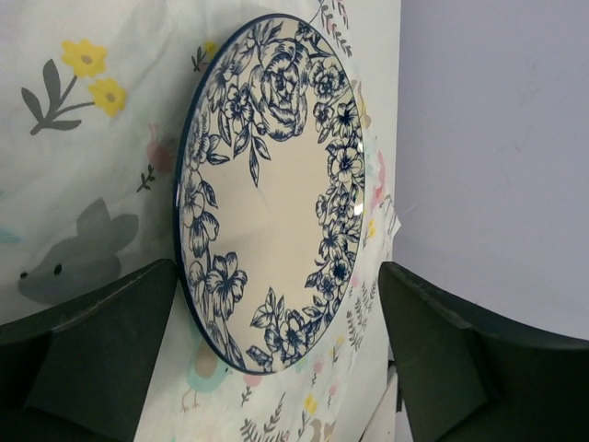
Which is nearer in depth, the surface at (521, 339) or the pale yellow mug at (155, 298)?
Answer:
I can't spot any pale yellow mug.
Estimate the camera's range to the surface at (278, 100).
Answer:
22.2 centimeters
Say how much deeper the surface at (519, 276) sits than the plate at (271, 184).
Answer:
26.8 centimeters
